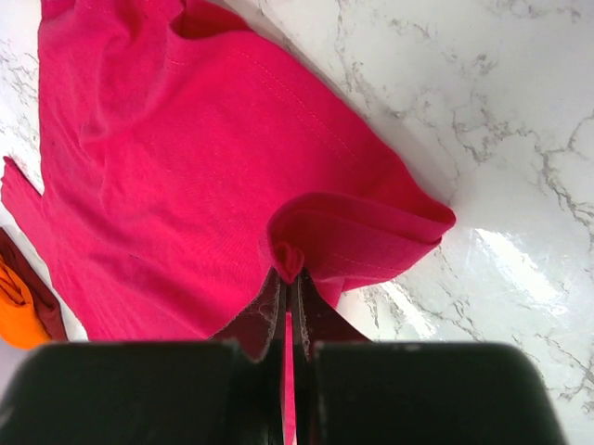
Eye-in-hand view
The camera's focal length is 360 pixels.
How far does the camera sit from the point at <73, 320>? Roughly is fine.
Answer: 69 centimeters
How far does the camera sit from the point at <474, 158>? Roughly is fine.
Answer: 13 centimeters
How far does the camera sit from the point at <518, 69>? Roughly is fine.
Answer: 11 centimeters
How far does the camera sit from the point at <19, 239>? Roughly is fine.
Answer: 69 centimeters
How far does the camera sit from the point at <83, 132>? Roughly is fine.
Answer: 29 centimeters
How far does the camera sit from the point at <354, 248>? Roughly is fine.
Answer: 16 centimeters
